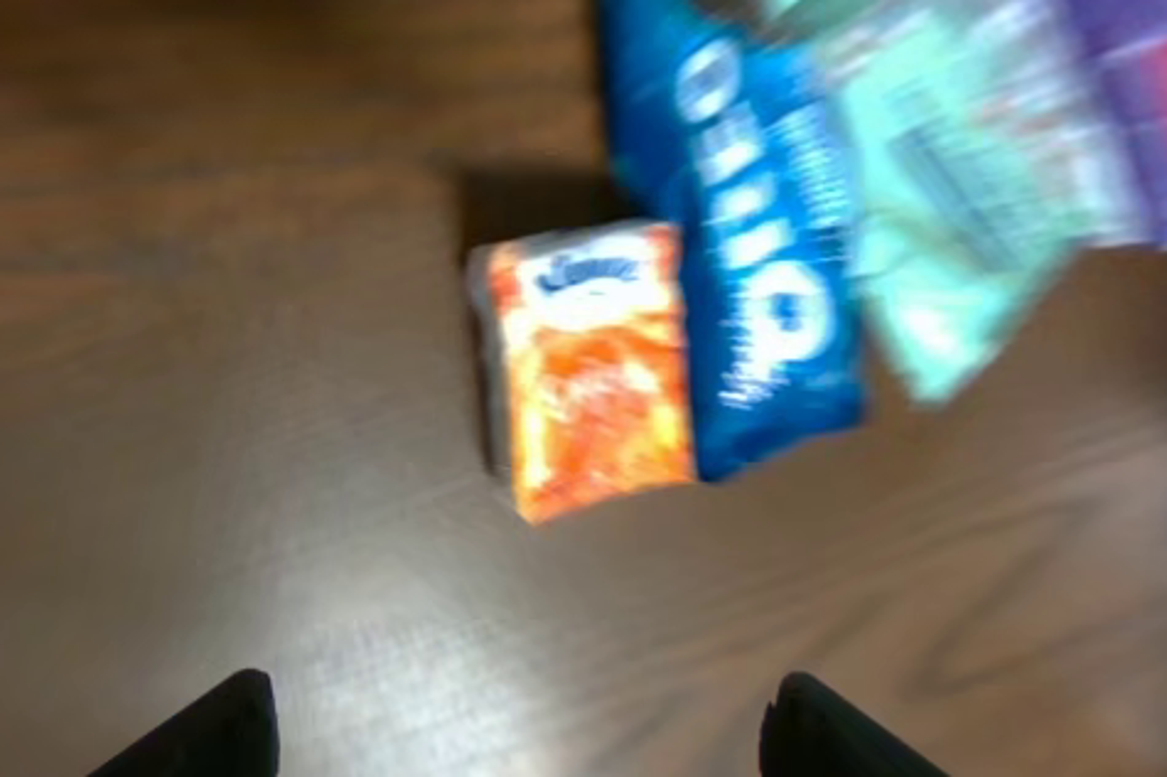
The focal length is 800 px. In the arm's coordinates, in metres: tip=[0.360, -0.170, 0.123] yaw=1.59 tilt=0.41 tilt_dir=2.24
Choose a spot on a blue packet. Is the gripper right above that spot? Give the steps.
Blue packet: pixel (721, 121)
Spot straight below the gripper: (351, 460)
Error right in the picture: about 0.090 m
Error up in the picture: about 0.088 m
Picture right, in the arm's axes = (cos(yaw), sin(yaw)) = (cos(1.59), sin(1.59)) = (-0.019, 1.000)
Picture up, in the arm's axes = (-sin(yaw), cos(yaw)) = (-1.000, -0.019)
Move = error right * picture right + error up * picture up = 0.090 * (-0.019, 1.000) + 0.088 * (-1.000, -0.019) = (-0.090, 0.088) m
Target = tip + move = (0.360, -0.170) + (-0.090, 0.088) = (0.270, -0.082) m
Length of the move = sqrt((-0.090)^2 + 0.088^2) = 0.126 m
Lined up (within 0.02 m)? 0.126 >= 0.02, so no
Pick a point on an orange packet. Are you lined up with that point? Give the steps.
Orange packet: pixel (573, 288)
Spot straight below the gripper: (351, 460)
Error right in the picture: about 0.051 m
Error up in the picture: about 0.047 m
Picture right, in the arm's axes = (cos(yaw), sin(yaw)) = (cos(1.59), sin(1.59)) = (-0.019, 1.000)
Picture up, in the arm's axes = (-sin(yaw), cos(yaw)) = (-1.000, -0.019)
Move = error right * picture right + error up * picture up = 0.051 * (-0.019, 1.000) + 0.047 * (-1.000, -0.019) = (-0.048, 0.050) m
Target = tip + move = (0.360, -0.170) + (-0.048, 0.050) = (0.312, -0.120) m
Length of the move = sqrt((-0.048)^2 + 0.050^2) = 0.069 m
Lined up (within 0.02 m)? 0.069 >= 0.02, so no
